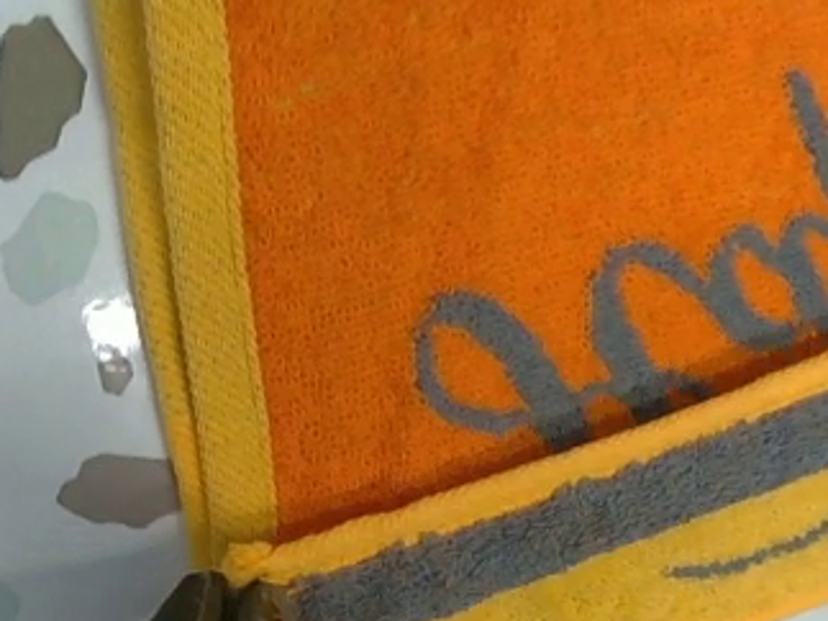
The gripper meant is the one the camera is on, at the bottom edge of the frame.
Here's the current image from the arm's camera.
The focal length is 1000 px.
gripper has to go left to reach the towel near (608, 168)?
nope
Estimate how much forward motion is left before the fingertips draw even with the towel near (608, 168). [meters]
Around 0.06 m forward.
